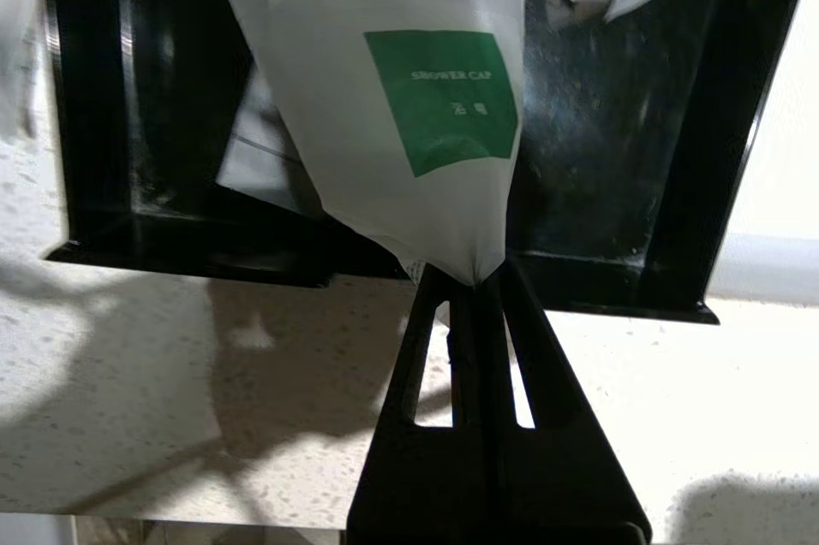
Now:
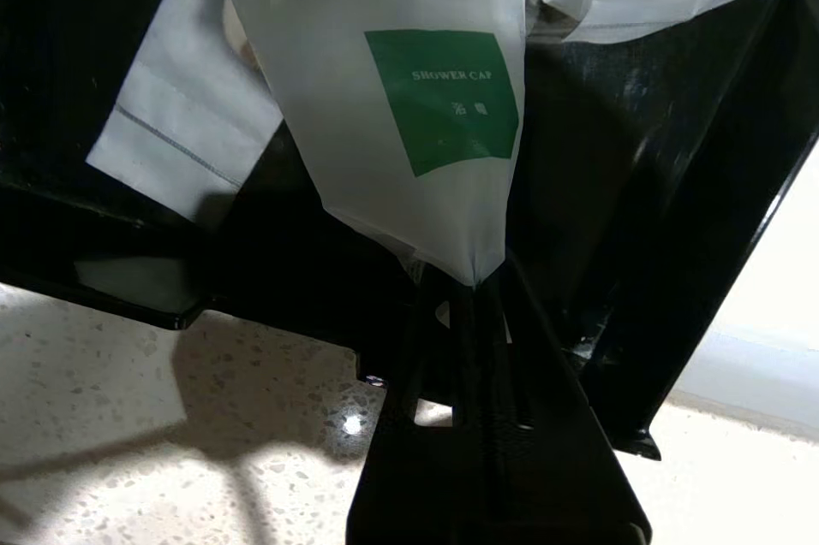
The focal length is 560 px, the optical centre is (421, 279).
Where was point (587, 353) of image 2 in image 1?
[640, 262]
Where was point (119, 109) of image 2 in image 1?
[237, 137]
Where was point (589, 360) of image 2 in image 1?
[644, 268]
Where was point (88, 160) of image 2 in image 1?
[218, 182]
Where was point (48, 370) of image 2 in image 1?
[203, 366]
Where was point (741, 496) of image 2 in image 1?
[803, 370]
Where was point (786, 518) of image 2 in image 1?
out of view
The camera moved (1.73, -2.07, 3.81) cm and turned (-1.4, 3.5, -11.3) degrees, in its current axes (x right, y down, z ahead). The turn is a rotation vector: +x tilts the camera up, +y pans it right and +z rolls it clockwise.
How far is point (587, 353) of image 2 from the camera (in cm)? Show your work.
Same point in image 1: (640, 262)
Lens distortion: small
Corrected for the turn = (640, 262) rotated by (1.4, -3.5, 11.3) degrees = (602, 288)
Shift in y = 288 - 353 = -65 px
Pixels from centre = 288 - 279 = 9 px
Depth = (focal length * move down - pixels from centre * move ahead) / shift = (560 * (-2.07) - 9 * 3.81) / (-65) = (-1159.2 - 34.29) / (-65) = -1193.49 / (-65) = 18.4 cm
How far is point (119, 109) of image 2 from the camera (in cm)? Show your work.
Same point in image 1: (237, 137)
Lens distortion: small
Corrected for the turn = (237, 137) rotated by (1.4, -3.5, 11.3) degrees = (231, 82)
Shift in x = 231 - 119 = 112 px
Pixels from centre = 231 - 421 = -190 px
Depth = (focal length * move right - pixels from centre * move ahead) / shift = (560 * 1.73 - (-190) * 3.81) / 112 = (968.8 - (-723.9)) / 112 = 1692.7 / 112 = 15.1 cm
